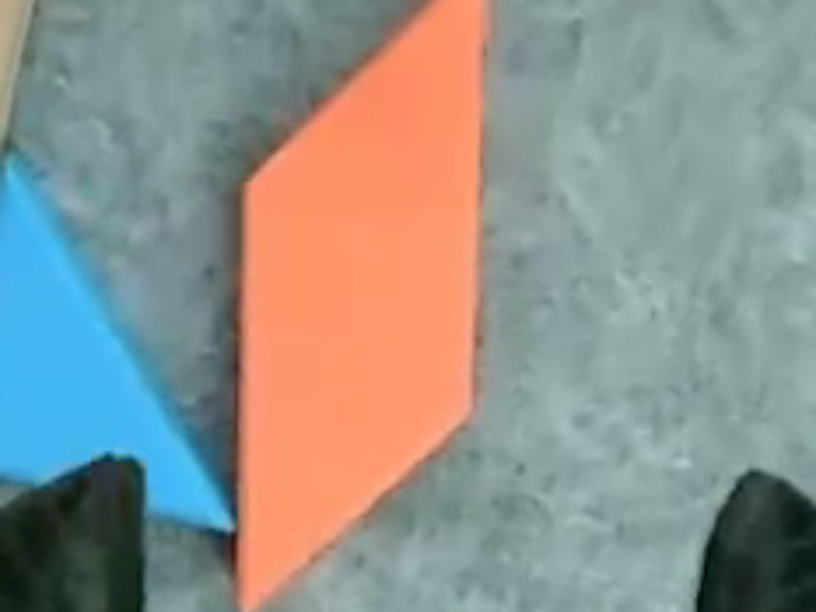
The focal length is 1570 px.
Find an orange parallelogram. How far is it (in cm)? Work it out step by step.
Location: (362, 218)
Edges: (243, 282), (478, 291)
Size in pixels = √((478 − 243)² + (291 − 282)²) = 235 px
True size ≈ 2.6 cm
Depth = focal length × true size ÷ size in pixels = 1570 × 2.6 ÷ 235 = 17.4 cm
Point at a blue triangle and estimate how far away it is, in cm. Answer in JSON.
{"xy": [50, 393], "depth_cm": 17.5}
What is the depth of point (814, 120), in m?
0.178
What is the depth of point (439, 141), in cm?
17.1
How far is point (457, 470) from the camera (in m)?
0.183
